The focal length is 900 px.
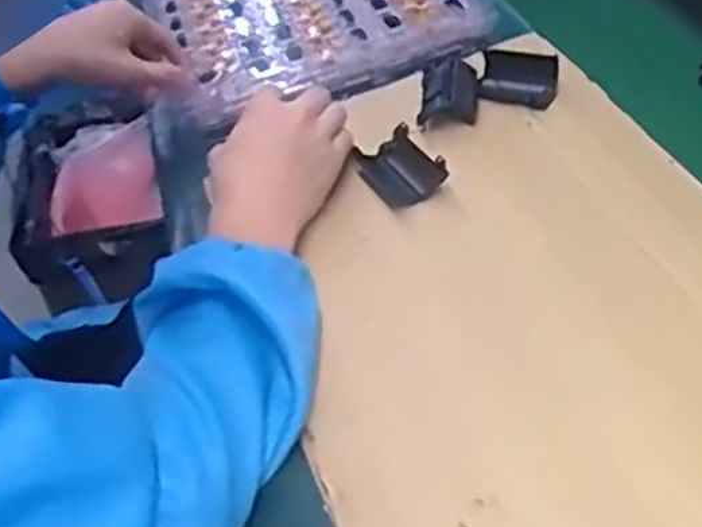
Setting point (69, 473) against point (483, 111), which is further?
point (483, 111)

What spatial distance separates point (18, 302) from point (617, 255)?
0.822 m

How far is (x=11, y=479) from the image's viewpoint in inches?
16.09

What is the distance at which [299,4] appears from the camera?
0.895 m

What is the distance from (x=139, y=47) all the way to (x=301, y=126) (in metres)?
0.198

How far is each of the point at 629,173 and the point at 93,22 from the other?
448 mm

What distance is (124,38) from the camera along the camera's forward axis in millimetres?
765

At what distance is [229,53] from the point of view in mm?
851

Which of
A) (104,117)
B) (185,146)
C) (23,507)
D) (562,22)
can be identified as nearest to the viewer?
(23,507)

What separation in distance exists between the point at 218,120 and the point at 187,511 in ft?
1.316

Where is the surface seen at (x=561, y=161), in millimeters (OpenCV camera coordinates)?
(154, -75, 643)

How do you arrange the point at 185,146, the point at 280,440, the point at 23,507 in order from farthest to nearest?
the point at 185,146 → the point at 280,440 → the point at 23,507

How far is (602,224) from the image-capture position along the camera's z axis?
1.942ft

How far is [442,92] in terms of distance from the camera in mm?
706

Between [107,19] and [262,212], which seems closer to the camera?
[262,212]

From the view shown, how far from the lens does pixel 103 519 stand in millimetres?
424

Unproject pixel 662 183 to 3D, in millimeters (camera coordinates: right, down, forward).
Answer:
(214, -55, 599)

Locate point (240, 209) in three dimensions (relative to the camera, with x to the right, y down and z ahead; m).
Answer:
(-0.074, -0.037, 0.624)

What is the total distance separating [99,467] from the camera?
43.1 centimetres

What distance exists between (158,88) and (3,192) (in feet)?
1.176

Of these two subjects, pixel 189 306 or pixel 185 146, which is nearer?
pixel 189 306

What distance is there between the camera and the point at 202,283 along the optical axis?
540mm

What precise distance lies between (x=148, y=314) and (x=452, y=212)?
0.718 ft
